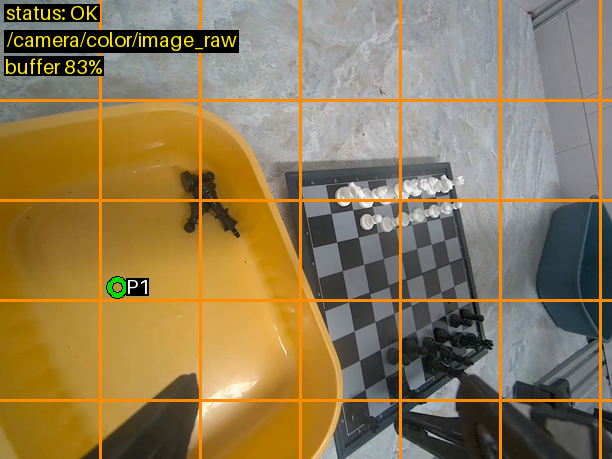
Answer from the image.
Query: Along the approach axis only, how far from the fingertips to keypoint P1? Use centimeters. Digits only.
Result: 10.0
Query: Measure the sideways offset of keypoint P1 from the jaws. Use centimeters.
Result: left by 14.8
